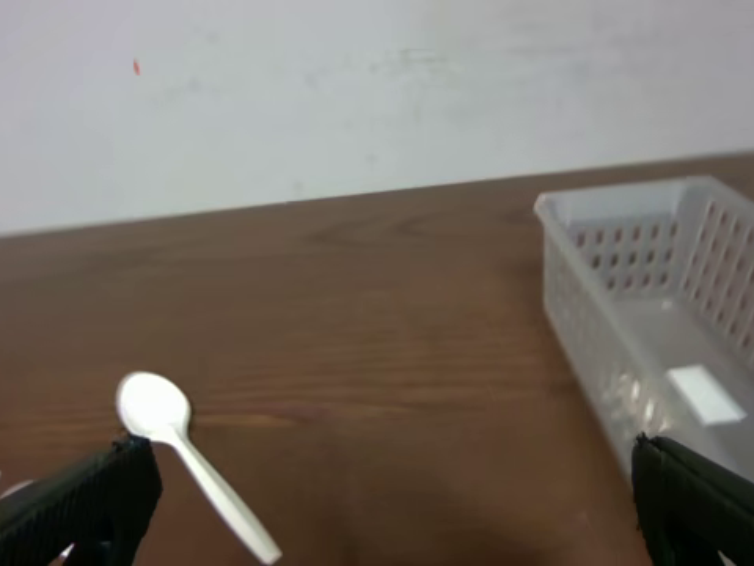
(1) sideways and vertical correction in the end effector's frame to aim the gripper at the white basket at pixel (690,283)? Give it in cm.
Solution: Right 21.8 cm, then down 8.9 cm
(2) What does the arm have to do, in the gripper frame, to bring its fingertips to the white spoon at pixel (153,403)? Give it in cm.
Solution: Left 15.1 cm, then down 14.0 cm, then forward 18.7 cm
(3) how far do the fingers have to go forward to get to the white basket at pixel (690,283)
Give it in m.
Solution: About 0.259 m
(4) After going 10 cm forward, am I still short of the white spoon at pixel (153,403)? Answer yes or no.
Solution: Yes
